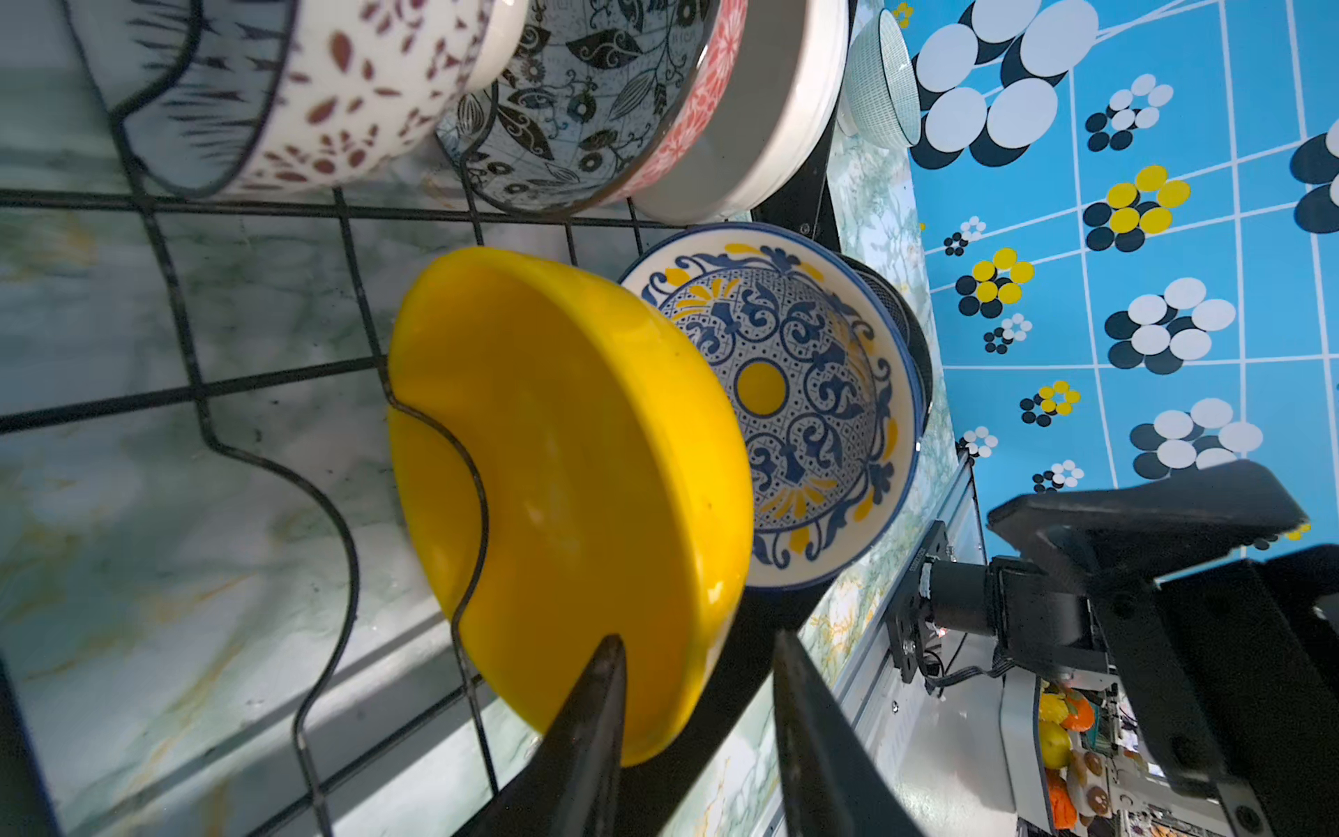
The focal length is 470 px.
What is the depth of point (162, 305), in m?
0.112
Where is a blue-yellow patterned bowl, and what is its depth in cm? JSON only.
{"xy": [797, 338], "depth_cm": 19.2}
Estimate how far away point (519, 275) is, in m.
0.092
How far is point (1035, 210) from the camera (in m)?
0.628
